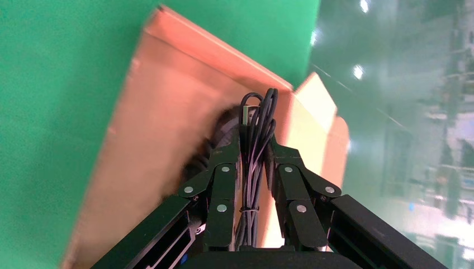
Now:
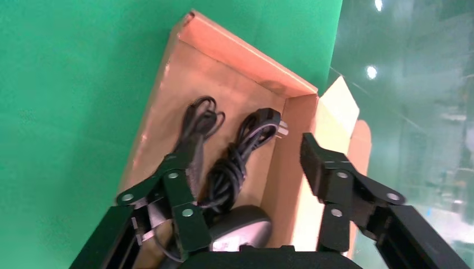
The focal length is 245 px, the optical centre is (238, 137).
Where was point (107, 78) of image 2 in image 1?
[75, 72]
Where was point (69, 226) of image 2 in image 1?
[33, 220]
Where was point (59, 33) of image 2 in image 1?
[22, 26]
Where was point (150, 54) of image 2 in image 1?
[120, 49]
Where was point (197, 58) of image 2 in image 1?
[169, 53]
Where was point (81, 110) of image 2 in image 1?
[47, 104]
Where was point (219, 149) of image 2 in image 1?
[193, 144]
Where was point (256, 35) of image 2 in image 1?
[231, 32]
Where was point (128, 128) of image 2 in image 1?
[97, 123]
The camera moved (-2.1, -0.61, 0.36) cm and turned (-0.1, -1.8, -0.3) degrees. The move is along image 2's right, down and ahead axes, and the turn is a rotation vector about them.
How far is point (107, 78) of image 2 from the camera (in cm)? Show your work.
Match in image 1: (75, 72)
Lens distortion: small
With the camera's turn undone = (75, 72) rotated by (0.1, 1.8, 0.3) degrees = (86, 72)
Disparity in x = 86 - 107 = -21 px
Pixels from centre = 86 - 238 = -152 px
Depth = (focal length · move right - pixels from centre · move ahead) / disparity = (245 · (-2.1) - (-152) · 0.36) / (-21) = (-514.5 - (-54.72)) / (-21) = -459.78 / (-21) = 21.9 cm
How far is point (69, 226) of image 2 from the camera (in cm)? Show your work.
Match in image 1: (33, 220)
Lens distortion: small
With the camera's turn undone = (33, 220) rotated by (0.1, 1.8, 0.3) degrees = (45, 216)
Disparity in x = 45 - 69 = -24 px
Pixels from centre = 45 - 238 = -193 px
Depth = (focal length · move right - pixels from centre · move ahead) / disparity = (245 · (-2.1) - (-193) · 0.36) / (-24) = (-514.5 - (-69.48)) / (-24) = -445.02 / (-24) = 18.5 cm
